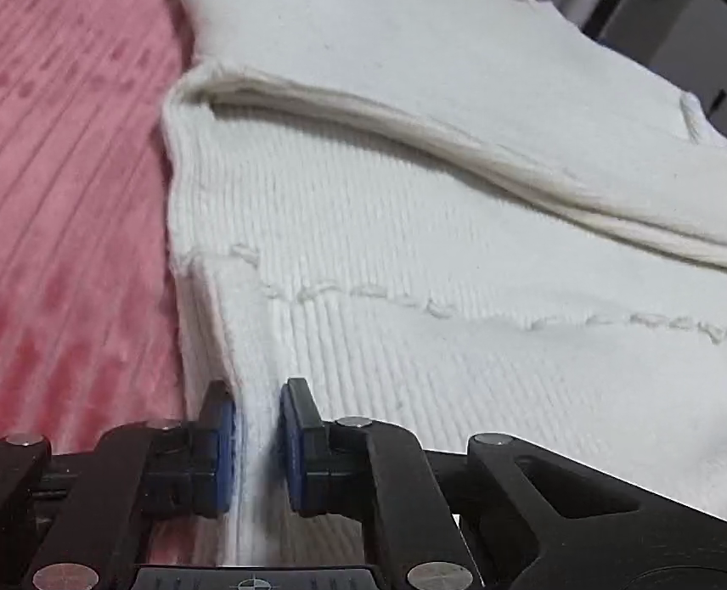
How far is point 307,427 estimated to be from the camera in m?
0.12

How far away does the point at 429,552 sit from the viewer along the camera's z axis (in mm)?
72

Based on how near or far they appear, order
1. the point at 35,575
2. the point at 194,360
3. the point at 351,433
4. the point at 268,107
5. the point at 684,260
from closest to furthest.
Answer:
the point at 35,575 → the point at 351,433 → the point at 194,360 → the point at 268,107 → the point at 684,260

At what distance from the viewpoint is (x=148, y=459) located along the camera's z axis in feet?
0.30

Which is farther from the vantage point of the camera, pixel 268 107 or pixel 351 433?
pixel 268 107

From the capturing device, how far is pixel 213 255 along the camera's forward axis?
0.18 m

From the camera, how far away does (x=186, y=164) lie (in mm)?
213

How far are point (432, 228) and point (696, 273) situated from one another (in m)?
0.18

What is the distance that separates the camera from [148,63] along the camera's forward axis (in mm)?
255

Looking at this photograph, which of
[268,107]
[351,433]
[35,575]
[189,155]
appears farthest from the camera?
[268,107]

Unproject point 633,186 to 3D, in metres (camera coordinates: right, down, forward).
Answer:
(0.146, -0.054, 0.317)

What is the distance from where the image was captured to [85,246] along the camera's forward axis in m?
0.19

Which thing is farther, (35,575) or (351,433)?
(351,433)

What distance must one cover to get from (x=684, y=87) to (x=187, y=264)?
1.47 metres

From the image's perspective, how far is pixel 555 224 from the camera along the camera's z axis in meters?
0.29

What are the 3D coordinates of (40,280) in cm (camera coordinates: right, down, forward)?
(-9.8, -0.3, 17.6)

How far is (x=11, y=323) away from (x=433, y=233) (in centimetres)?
15.6

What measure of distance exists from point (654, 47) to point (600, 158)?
121.3cm

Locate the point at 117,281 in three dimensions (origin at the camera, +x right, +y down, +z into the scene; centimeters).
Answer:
(-7.6, -0.4, 18.8)

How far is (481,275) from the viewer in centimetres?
23.4

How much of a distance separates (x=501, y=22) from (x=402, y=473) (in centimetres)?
37.6

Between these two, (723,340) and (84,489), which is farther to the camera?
(723,340)

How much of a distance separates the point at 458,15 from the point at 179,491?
35.2cm
